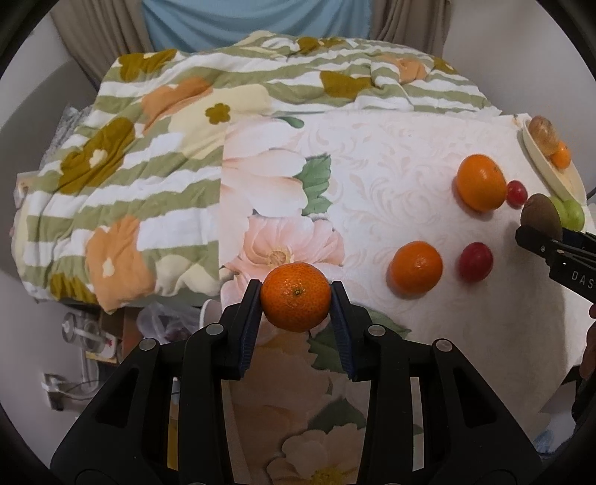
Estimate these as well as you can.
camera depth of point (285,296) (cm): 9.6
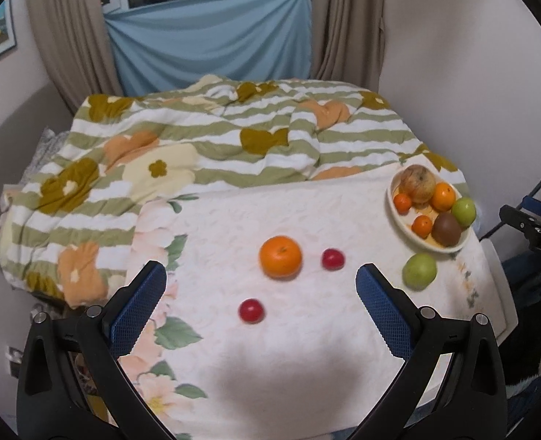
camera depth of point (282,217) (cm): 37.4
